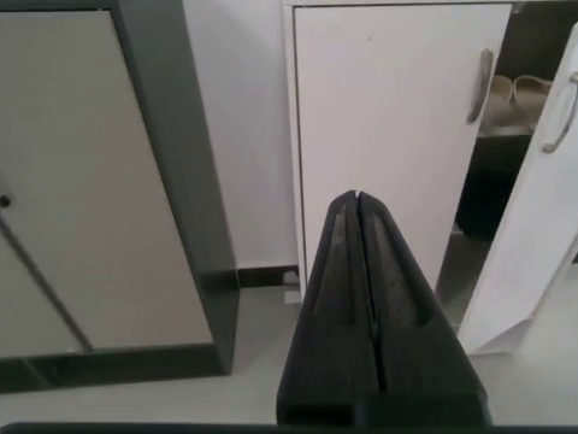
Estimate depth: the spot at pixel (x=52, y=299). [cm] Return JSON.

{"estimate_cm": 65.9}

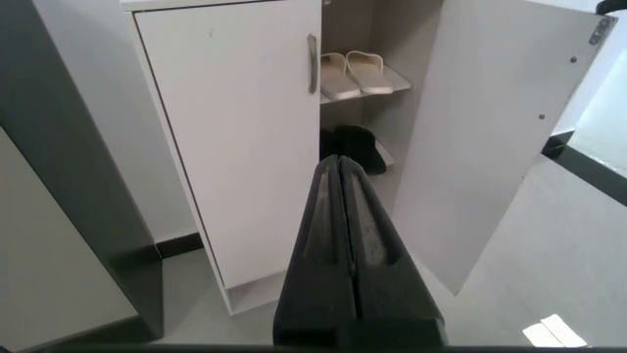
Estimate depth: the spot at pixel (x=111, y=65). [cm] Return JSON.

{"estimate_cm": 59.4}

